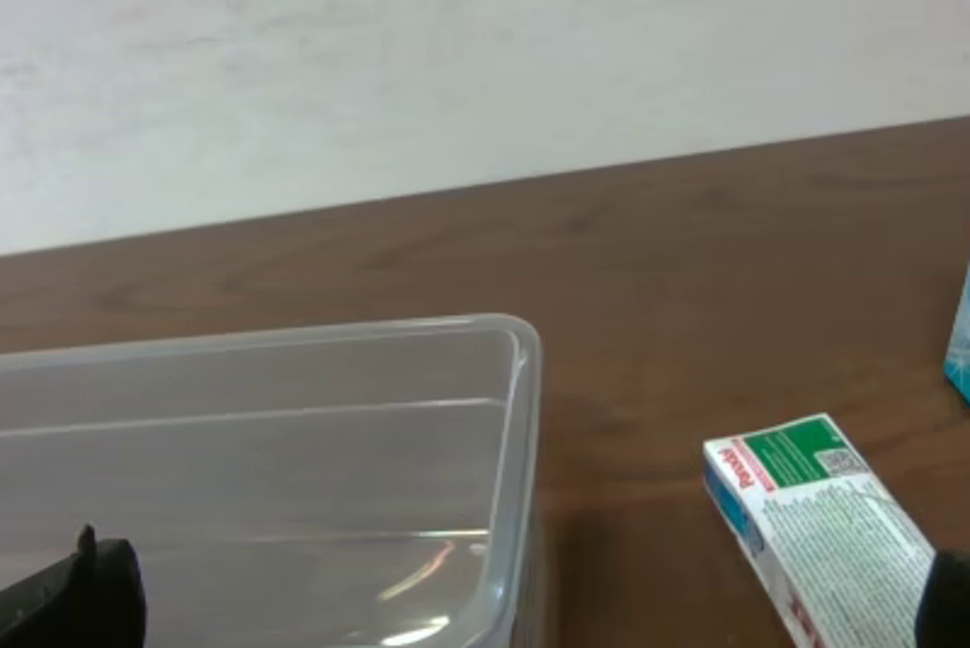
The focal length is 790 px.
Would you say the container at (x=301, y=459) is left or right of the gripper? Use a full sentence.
To center on the container at (x=301, y=459), the arm must translate left.
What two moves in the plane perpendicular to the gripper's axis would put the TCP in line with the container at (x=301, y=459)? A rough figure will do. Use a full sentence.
To line the gripper up with the container at (x=301, y=459) in its own frame, it should move 9 cm to the left and 10 cm down.
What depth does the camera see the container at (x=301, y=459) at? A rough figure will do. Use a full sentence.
Seen from the camera, the container at (x=301, y=459) lies at a depth of 30 cm.
